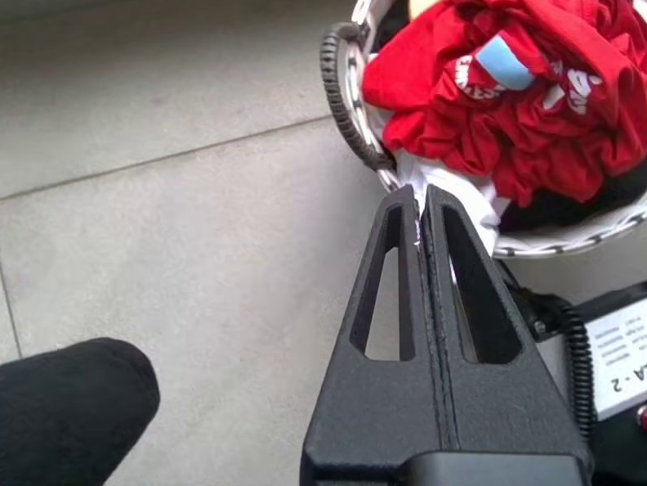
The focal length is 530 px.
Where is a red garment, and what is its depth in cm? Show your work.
Position in the image: (554, 133)
Endpoints: (436, 4), (644, 157)
Apparent size = sqrt((644 - 436)^2 + (157 - 4)^2) = 258 px
True size: about 20.7 cm
Depth = focal length * true size / apparent size = 530 * 20.7 / 258 = 42.5 cm
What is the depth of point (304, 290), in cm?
75.7
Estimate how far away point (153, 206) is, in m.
0.744
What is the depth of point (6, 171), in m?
0.721
